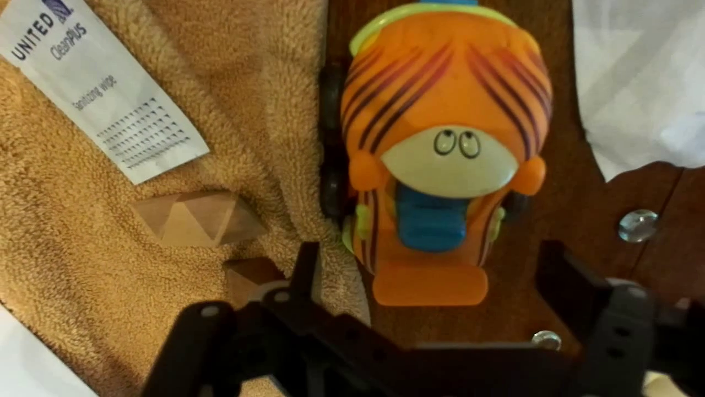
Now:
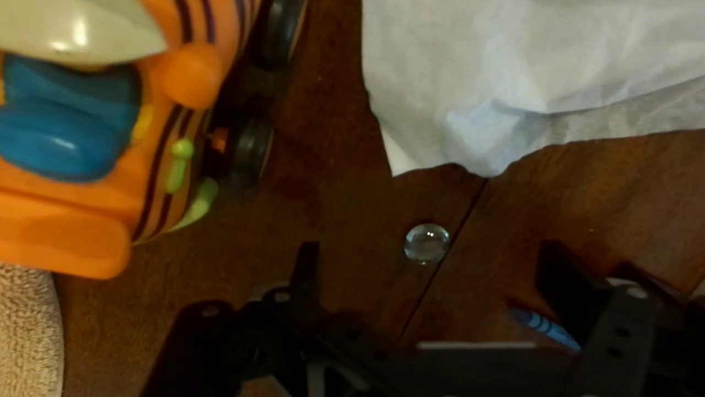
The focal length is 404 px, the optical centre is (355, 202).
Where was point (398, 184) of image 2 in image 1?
[608, 187]
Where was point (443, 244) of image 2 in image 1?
[653, 223]
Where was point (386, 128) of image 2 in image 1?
[598, 150]
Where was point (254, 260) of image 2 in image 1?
[499, 266]
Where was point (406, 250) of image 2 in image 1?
[620, 233]
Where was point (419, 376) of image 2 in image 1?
on the gripper
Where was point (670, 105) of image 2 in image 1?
out of view
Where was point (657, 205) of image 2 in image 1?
out of view
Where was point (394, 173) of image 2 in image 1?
[607, 179]
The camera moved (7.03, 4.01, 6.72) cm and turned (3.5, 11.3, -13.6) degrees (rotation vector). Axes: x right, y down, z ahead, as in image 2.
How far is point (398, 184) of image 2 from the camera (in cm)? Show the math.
Match in image 1: (608, 187)
Lens distortion: small
Corrected for the turn = (608, 187) rotated by (-3.5, -11.3, 13.6) degrees = (503, 257)
Disparity in x = 503 - 398 = 105 px
Pixels from centre = 503 - 355 = 148 px
Depth = (focal length × move right - pixels from centre × move ahead) / disparity = (404 × 7.03 - 148 × 6.72) / 105 = (2840.12 - 994.56) / 105 = 1845.56 / 105 = 17.6 cm
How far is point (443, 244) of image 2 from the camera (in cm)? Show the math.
Match in image 1: (653, 223)
Lens distortion: small
Corrected for the turn = (653, 223) rotated by (-3.5, -11.3, 13.6) degrees = (533, 298)
Disparity in x = 533 - 443 = 90 px
Pixels from centre = 533 - 355 = 178 px
Depth = (focal length × move right - pixels from centre × move ahead) / disparity = (404 × 7.03 - 178 × 6.72) / 90 = (2840.12 - 1196.16) / 90 = 1643.96 / 90 = 18.3 cm
